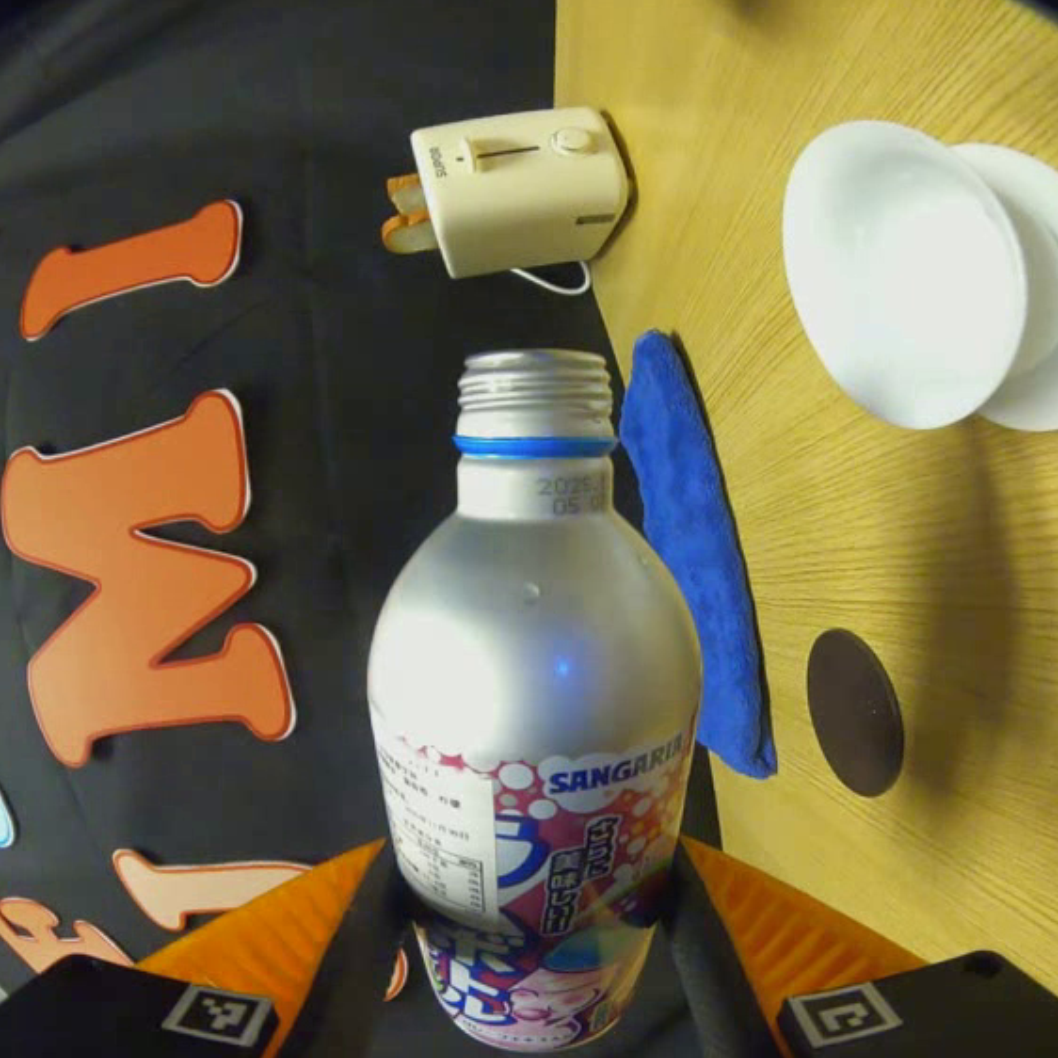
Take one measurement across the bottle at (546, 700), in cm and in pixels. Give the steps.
Real size ~ 5.6 cm
Opposite edges: (369, 700), (697, 700)
Apparent size = 697 - 369 = 328 px
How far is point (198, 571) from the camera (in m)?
0.49
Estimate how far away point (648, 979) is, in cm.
51.6
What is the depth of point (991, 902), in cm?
14.5
